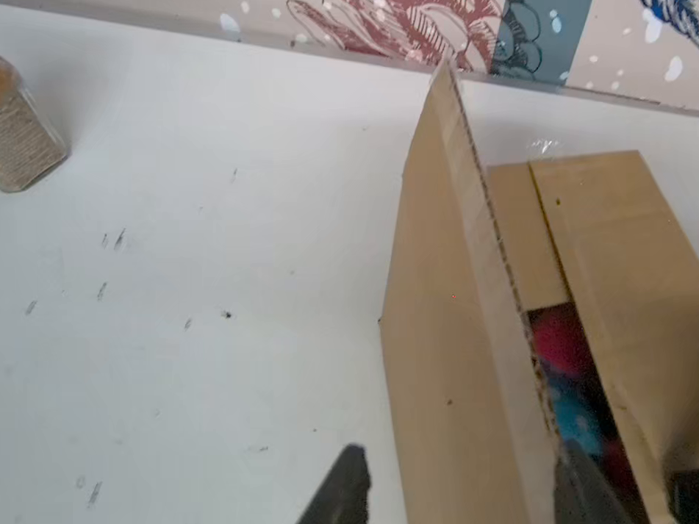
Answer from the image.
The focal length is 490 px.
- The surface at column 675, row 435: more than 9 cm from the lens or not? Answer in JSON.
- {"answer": true}
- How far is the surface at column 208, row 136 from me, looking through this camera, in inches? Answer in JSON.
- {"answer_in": 17.8}
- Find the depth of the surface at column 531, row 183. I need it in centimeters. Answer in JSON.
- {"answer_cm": 22.2}
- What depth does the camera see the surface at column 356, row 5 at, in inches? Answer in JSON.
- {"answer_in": 19.2}
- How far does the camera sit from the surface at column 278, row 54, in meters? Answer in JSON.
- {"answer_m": 0.497}
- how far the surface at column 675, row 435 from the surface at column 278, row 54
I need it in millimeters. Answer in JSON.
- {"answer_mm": 452}
